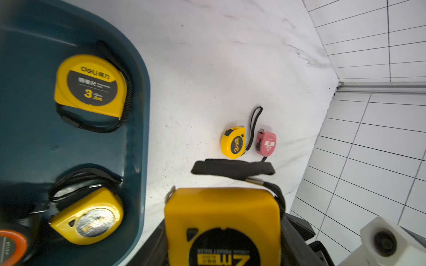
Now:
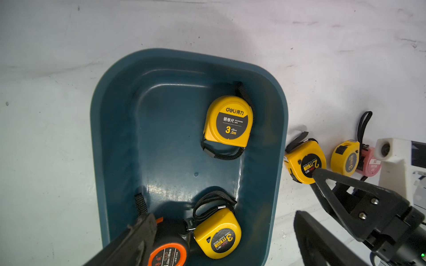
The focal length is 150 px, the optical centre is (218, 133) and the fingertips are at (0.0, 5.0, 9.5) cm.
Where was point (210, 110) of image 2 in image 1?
[59, 67]
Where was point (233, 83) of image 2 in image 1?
[98, 42]
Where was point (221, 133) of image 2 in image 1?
[78, 97]
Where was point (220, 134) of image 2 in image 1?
[77, 98]
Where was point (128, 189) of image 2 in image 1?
out of view
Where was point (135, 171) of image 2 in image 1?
out of view
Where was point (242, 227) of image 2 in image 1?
[125, 208]
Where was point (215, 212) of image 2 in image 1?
[83, 192]
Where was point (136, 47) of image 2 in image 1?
out of view
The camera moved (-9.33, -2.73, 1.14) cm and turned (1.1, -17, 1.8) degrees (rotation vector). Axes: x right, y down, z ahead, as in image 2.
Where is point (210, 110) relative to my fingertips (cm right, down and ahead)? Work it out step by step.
Match in image 1: (59, 67)
Lens distortion: small
Corrected for the turn = (59, 67) rotated by (-1.1, 17, -1.8) degrees = (132, 87)
Shift in x = 132 − 210 = -78 px
Pixels from centre = 132 − 218 = -86 px
Depth = (focal length × move right − pixels from centre × move ahead) / shift = (150 × (-9.33) − (-86) × 1.14) / (-78) = (-1399.5 − (-98.04)) / (-78) = -1301.46 / (-78) = 16.7 cm
Right of the camera ≈ -0.9 cm
Down from the camera ≈ -2.3 cm
From the fingertips = (right, down, depth) − fingertips = (-0.9, -2.3, 16.7) − (0.0, 5.0, 9.5) = (-0.9, -7.3, 7.2) cm
If I closed now, would that point be between the fingertips? no
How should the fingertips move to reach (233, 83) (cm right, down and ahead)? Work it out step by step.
Match in image 1: (98, 42)
Lens distortion: small
Corrected for the turn = (98, 42) rotated by (-1.1, 17, -1.8) degrees = (157, 63)
Shift in x = 157 − 233 = -76 px
Pixels from centre = 157 − 218 = -61 px
Depth = (focal length × move right − pixels from centre × move ahead) / shift = (150 × (-9.33) − (-61) × 1.14) / (-76) = (-1399.5 − (-69.54)) / (-76) = -1329.96 / (-76) = 17.5 cm
Right of the camera ≈ 1.7 cm
Down from the camera ≈ -5.5 cm
From the fingertips = (right, down, depth) − fingertips = (1.7, -5.5, 17.5) − (0.0, 5.0, 9.5) = (1.7, -10.5, 8.0) cm
If I closed now, would that point be between the fingertips? no
